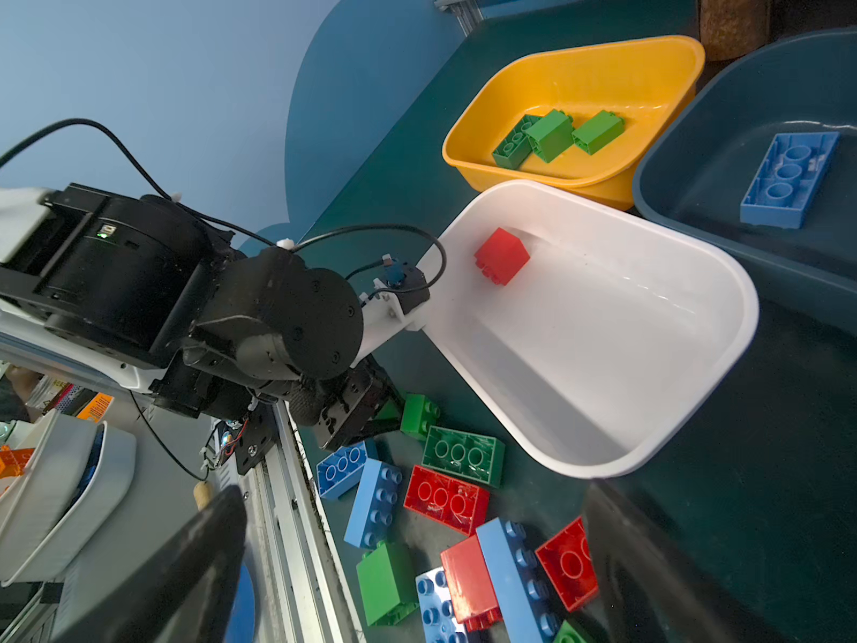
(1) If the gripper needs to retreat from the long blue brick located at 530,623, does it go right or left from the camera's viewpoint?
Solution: left
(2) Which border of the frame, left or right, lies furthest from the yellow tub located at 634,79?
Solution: left
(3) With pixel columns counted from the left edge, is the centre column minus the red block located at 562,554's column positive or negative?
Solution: negative
